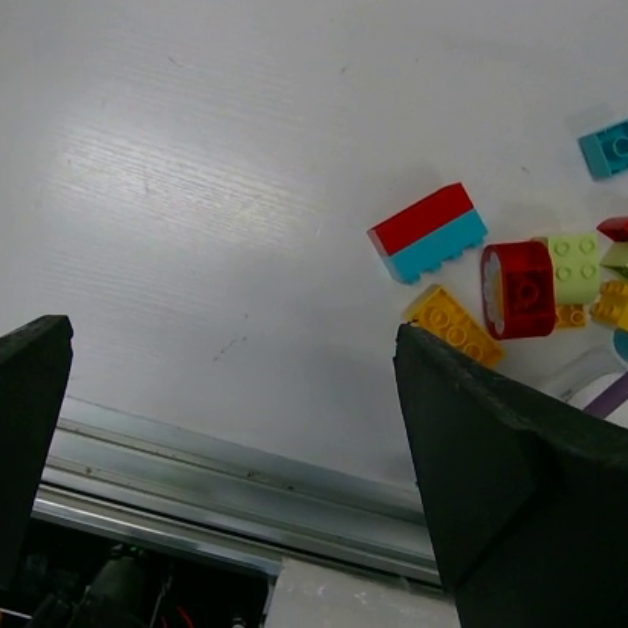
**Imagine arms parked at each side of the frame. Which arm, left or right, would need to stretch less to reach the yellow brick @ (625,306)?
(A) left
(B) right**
(B) right

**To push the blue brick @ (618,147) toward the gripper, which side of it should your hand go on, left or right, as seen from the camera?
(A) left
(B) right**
(B) right

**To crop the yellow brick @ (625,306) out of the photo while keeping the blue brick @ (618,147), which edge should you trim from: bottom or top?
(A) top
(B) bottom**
(B) bottom

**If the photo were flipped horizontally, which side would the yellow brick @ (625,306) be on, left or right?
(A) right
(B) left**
(B) left

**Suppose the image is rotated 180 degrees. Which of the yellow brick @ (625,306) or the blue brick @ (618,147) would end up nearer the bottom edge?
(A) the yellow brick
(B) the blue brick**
(B) the blue brick

